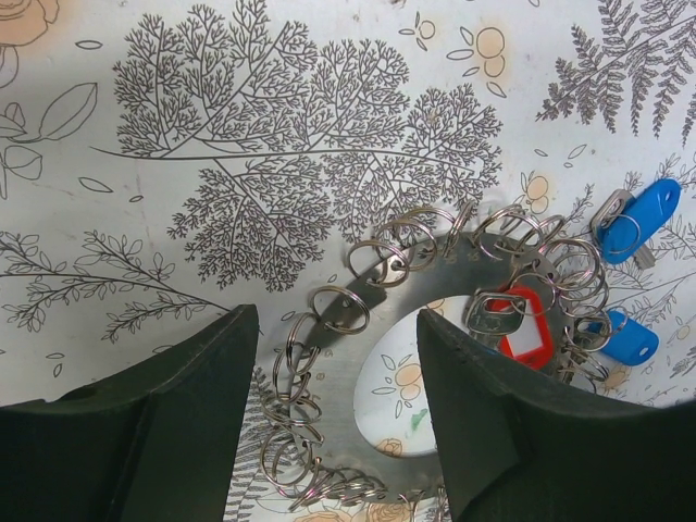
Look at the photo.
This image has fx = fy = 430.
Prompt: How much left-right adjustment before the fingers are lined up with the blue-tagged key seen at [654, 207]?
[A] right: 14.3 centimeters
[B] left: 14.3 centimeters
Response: A

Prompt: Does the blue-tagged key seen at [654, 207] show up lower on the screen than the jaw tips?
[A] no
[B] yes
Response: A

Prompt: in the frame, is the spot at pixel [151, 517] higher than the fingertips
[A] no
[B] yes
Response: A

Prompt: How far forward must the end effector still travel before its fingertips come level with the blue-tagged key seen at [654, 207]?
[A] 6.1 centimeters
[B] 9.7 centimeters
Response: A

